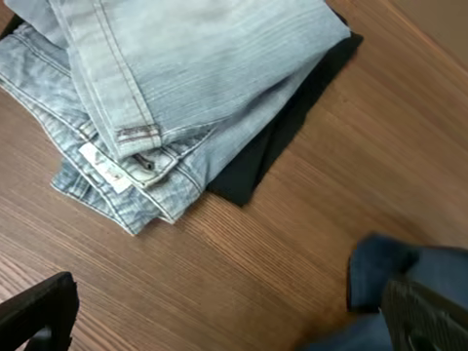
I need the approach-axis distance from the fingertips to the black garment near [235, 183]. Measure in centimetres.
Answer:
~20.7 cm
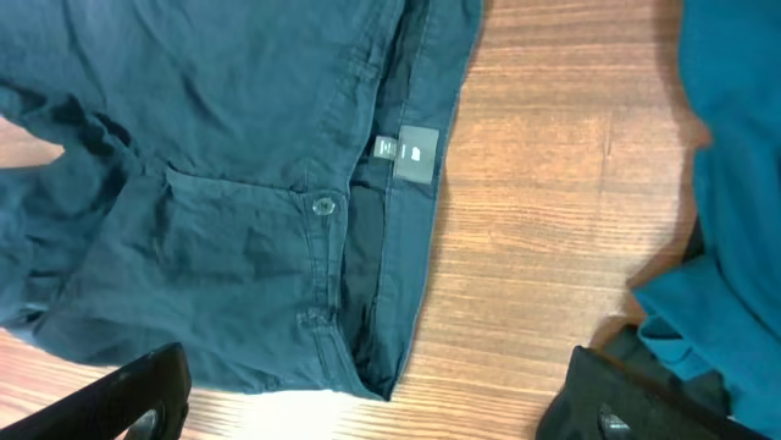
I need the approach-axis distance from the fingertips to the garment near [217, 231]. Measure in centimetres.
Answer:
~24.9 cm
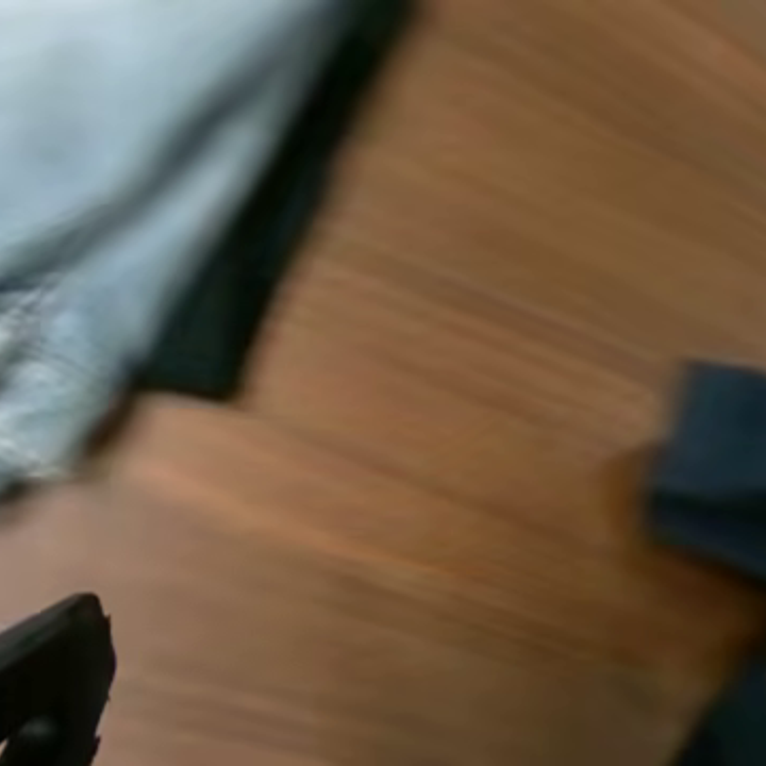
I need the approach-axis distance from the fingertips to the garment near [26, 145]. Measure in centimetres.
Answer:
~18.4 cm
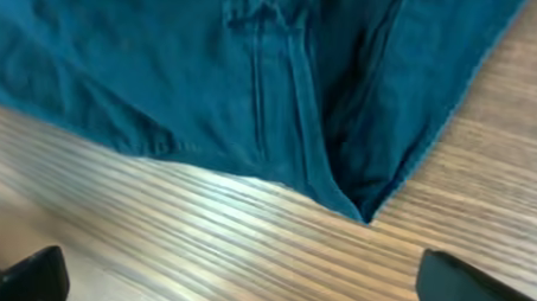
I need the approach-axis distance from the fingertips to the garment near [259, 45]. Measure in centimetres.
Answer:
~7.6 cm
